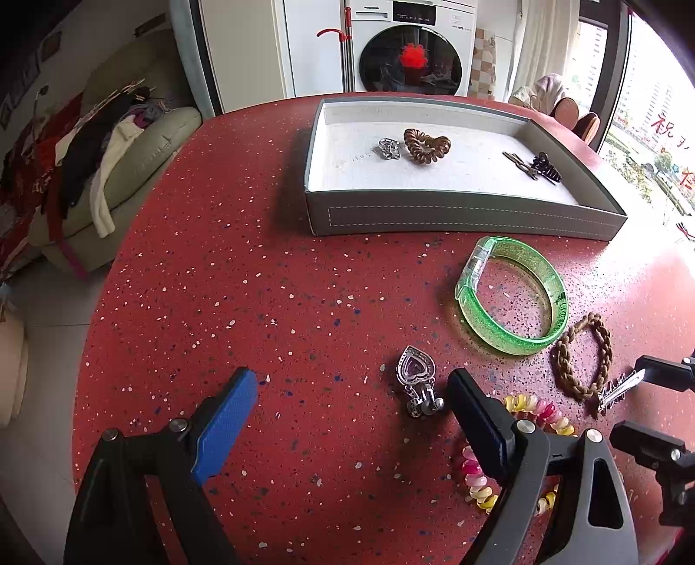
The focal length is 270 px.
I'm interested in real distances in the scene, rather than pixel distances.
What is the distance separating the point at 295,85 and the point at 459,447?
140.7 centimetres

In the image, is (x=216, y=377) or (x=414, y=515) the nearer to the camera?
(x=414, y=515)

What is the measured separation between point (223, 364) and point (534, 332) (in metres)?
0.173

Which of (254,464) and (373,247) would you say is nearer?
(254,464)

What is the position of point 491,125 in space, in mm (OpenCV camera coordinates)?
(187, -228, 267)

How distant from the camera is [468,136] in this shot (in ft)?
0.838

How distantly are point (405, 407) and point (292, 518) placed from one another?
73 millimetres

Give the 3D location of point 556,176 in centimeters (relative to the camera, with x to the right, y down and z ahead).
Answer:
(22.2, -13.0, 20.2)

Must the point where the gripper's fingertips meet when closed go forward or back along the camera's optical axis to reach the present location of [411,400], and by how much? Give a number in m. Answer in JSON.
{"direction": "back", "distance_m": 0.019}

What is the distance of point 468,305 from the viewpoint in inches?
4.98

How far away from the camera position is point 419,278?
14.9cm

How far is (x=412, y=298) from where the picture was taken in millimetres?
142

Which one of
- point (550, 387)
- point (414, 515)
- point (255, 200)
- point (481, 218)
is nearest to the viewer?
point (414, 515)

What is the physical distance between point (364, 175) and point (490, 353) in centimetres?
16.2

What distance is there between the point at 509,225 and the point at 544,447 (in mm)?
152

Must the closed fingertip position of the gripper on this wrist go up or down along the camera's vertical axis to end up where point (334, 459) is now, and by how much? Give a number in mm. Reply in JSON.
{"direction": "down", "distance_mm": 35}

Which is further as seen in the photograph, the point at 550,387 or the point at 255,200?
the point at 255,200

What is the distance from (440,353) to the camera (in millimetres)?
125

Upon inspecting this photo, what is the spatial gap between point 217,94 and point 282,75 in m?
0.263

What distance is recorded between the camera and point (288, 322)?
13.8cm

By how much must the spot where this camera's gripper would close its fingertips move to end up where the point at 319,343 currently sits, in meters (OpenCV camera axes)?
(-0.015, -0.012, 0.001)

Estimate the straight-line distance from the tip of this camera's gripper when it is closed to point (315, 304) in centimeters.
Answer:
3.8

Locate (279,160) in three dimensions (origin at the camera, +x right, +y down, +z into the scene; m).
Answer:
(-0.071, -0.135, 0.234)

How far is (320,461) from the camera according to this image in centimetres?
10.0

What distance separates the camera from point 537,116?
1.189 feet

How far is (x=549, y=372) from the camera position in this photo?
113mm

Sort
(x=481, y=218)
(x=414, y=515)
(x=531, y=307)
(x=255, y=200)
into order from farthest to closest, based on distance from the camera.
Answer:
(x=255, y=200) → (x=481, y=218) → (x=531, y=307) → (x=414, y=515)
